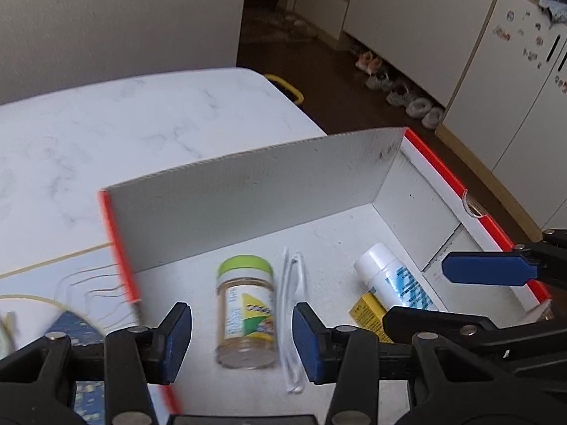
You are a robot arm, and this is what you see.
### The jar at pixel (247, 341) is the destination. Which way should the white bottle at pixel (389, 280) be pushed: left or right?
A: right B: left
B

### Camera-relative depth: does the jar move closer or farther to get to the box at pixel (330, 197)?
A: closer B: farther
B

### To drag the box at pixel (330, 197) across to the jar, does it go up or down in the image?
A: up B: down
B

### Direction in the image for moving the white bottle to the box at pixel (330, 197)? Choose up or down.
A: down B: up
B

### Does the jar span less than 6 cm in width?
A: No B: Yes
B

